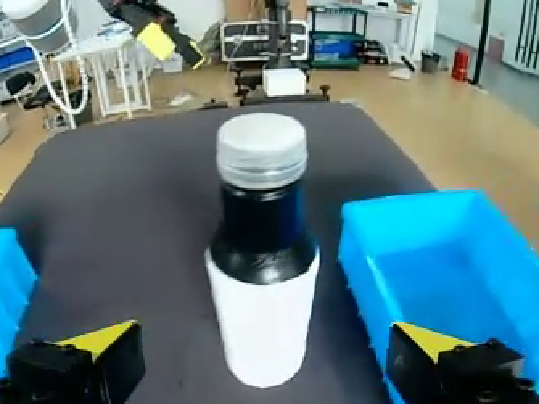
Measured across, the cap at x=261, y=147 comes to 3.8 centimeters.
